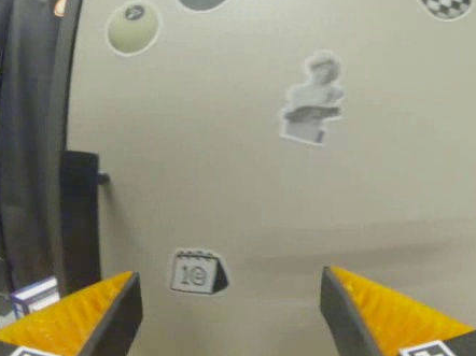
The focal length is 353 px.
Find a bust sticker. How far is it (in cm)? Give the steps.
Position in the image: (314, 99)
Opposite edges: (288, 90), (343, 107)
Span in the image = √((343 - 288)² + (107 - 90)²) = 58 px
Actual span ≈ 3.6 cm
Depth = focal length × actual span / span in the image = 353 × 3.6 / 58 = 21.9 cm
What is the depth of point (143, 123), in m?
0.256
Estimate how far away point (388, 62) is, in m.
0.200
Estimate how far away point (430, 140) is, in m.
0.191
